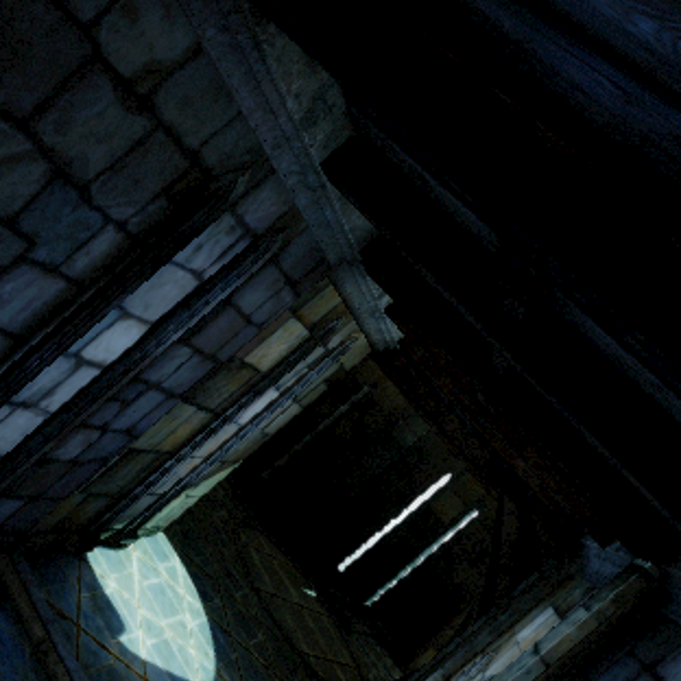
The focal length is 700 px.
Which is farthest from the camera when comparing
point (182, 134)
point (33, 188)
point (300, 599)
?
point (300, 599)

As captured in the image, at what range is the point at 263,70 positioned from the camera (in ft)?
10.5

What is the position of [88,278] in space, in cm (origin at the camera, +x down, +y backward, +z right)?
(-35, -369, -141)

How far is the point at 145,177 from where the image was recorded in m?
3.35

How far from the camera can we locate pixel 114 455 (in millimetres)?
6073

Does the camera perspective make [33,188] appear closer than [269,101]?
Yes

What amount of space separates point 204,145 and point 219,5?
91cm

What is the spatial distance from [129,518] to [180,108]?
6053 millimetres

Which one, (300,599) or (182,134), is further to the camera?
(300,599)

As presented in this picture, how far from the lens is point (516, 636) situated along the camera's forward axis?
7661 mm

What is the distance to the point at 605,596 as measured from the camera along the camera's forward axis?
17.3ft

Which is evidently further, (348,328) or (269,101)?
(348,328)

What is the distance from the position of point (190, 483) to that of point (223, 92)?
6.07m

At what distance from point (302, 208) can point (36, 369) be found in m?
2.06

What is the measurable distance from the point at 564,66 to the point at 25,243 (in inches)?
95.7

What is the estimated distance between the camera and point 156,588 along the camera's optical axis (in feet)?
27.9

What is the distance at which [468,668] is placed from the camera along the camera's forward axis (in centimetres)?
766

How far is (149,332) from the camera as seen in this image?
4.67 meters

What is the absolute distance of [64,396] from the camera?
4591mm

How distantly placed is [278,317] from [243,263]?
1271 mm

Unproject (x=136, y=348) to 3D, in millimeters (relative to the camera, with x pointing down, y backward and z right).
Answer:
(44, -4718, -1430)

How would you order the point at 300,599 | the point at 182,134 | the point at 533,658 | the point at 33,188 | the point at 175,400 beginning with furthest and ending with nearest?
1. the point at 300,599
2. the point at 175,400
3. the point at 533,658
4. the point at 182,134
5. the point at 33,188

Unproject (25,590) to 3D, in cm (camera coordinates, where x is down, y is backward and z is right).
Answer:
(210, -591, -271)
